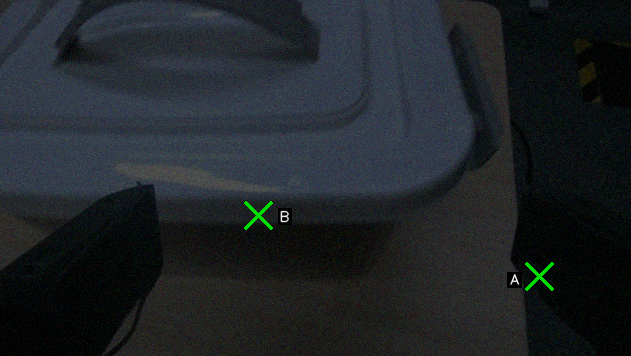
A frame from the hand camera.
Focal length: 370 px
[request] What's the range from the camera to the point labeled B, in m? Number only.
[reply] 0.143
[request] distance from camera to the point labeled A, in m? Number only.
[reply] 0.081
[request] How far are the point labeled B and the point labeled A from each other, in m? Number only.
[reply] 0.095
